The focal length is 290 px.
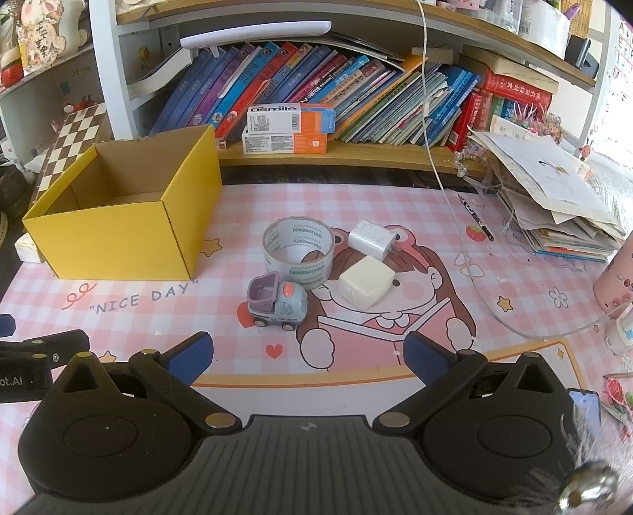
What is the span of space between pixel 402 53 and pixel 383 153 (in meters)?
0.248

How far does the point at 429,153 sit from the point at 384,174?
0.165m

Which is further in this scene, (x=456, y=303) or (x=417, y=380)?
(x=456, y=303)

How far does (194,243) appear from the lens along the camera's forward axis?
346 millimetres

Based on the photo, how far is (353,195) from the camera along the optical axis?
470 mm

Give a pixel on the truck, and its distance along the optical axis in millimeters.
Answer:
(276,303), 279 millimeters

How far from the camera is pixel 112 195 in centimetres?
46.3

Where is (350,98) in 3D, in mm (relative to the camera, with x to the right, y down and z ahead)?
(79, -299, 472)

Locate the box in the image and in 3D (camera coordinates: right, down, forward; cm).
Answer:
(122,241), at (-20.7, -2.5, 28.5)

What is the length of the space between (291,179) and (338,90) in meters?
0.192

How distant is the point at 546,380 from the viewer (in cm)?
5.9

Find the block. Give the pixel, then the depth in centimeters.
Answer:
(365, 287), 30.4 centimeters

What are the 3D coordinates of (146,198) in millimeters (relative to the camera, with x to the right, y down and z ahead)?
(-285, -116, 461)

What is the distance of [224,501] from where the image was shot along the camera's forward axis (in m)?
0.034

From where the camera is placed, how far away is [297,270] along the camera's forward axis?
308 millimetres

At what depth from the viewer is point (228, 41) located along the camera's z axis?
0.314 metres

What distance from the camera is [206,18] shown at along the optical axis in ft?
1.528

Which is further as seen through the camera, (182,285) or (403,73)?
(403,73)

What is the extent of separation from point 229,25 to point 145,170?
387 mm

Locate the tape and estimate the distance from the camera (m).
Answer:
(299, 253), 0.374 m

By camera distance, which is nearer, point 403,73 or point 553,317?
point 553,317
